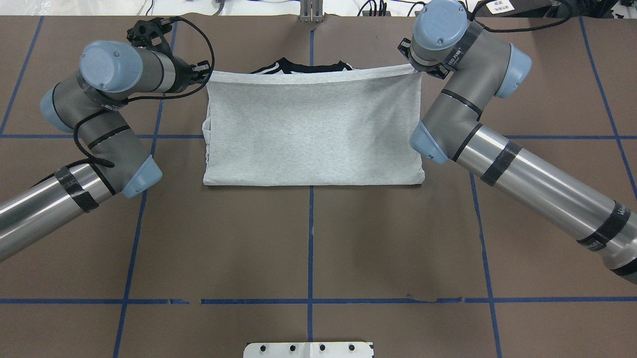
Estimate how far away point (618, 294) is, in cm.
76.8
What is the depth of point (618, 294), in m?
0.769
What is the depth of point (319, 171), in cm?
85.1
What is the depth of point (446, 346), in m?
0.730
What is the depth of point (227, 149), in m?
0.864
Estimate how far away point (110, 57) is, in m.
0.513
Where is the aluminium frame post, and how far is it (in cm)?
(311, 11), 99.1 cm
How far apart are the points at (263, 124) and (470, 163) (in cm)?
52.8
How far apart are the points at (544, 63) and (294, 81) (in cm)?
71.3
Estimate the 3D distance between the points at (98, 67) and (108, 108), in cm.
8.6
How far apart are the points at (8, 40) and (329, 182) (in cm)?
100.5
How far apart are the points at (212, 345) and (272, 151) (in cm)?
45.2
